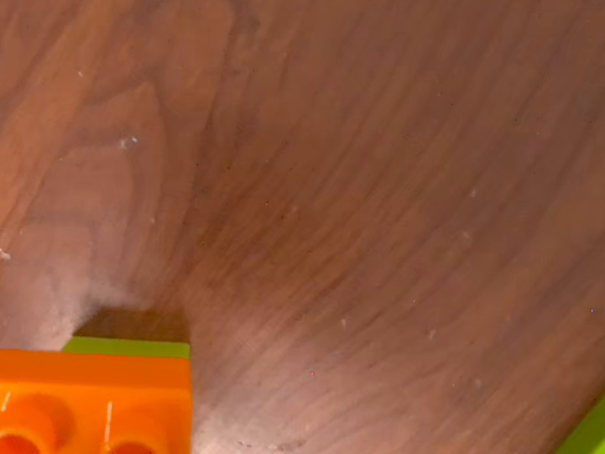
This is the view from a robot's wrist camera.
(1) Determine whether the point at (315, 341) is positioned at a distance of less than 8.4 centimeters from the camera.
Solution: no
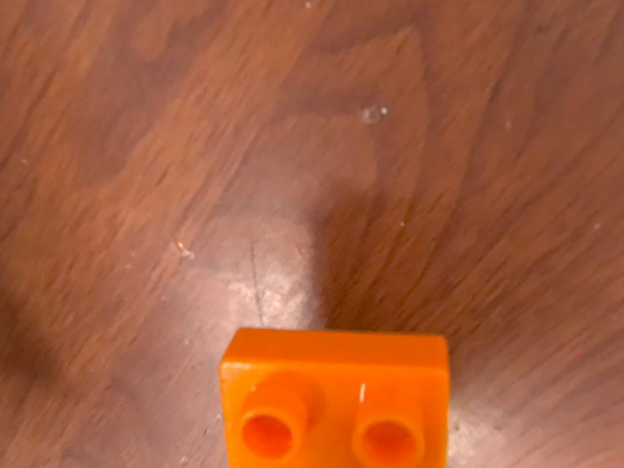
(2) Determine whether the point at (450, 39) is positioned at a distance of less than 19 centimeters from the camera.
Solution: yes
